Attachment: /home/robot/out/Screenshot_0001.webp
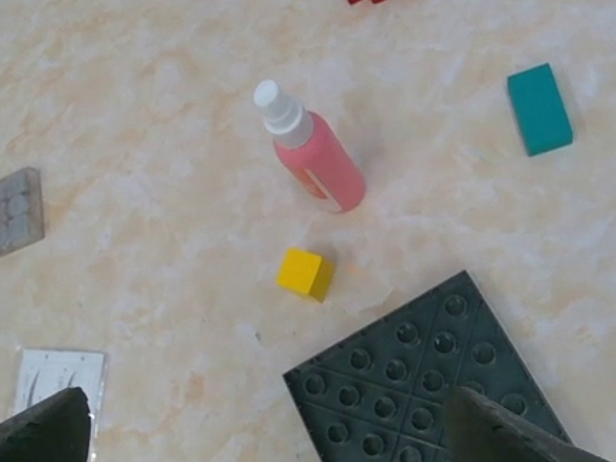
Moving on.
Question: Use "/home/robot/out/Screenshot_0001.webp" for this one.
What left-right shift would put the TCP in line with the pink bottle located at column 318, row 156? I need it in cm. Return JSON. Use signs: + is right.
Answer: {"right_cm": 2.4}

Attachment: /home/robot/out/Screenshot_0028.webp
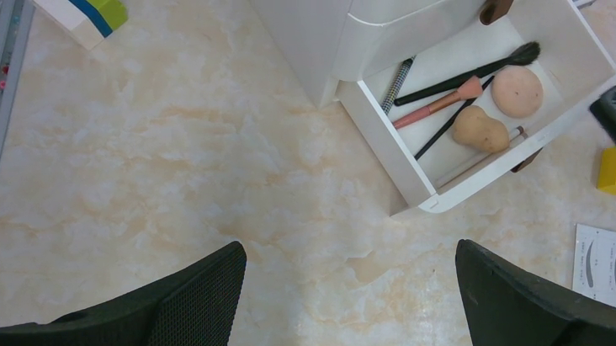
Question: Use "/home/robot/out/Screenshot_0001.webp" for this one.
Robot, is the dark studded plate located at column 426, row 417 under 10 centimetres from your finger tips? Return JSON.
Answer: {"result": false}

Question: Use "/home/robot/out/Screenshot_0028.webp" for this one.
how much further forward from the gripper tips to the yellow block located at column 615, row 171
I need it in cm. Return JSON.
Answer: {"result_cm": 20.3}

